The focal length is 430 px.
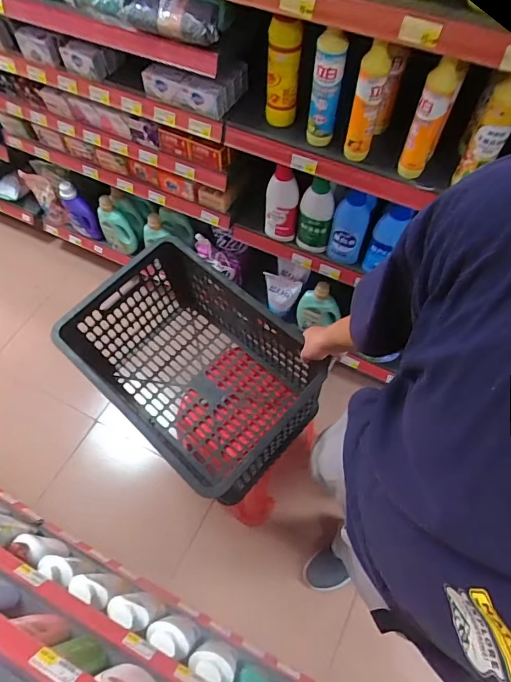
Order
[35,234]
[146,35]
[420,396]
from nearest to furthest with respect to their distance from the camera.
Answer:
[420,396] → [146,35] → [35,234]

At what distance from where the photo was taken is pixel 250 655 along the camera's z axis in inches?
43.82

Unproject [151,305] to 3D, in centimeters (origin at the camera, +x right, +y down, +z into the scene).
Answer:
(-27.1, -9.3, 112.1)

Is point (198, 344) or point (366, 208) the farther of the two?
point (198, 344)

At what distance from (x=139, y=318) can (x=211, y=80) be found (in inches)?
22.59

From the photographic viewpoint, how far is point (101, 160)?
140.8 centimetres

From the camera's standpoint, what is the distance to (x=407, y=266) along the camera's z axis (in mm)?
373

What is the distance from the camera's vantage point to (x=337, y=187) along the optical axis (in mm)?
1024

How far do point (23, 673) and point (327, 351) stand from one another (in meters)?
0.621

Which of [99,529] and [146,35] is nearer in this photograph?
[146,35]

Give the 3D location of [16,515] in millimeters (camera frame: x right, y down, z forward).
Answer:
(-684, 498, 1228)

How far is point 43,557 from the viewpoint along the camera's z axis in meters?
1.054

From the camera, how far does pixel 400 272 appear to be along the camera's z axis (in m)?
0.378

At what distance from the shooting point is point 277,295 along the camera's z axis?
1.460m

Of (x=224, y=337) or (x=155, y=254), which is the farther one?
(x=224, y=337)

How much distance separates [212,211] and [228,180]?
15.8cm

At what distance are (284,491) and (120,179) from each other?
1.179m

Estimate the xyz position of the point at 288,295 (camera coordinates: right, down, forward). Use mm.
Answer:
(112, -155, 1446)

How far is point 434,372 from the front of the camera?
30.4cm

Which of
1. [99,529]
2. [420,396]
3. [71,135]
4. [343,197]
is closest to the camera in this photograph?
[420,396]

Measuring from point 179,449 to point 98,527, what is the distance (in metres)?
0.749

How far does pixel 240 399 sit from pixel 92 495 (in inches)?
32.16

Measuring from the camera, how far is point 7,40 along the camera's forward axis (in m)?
1.122
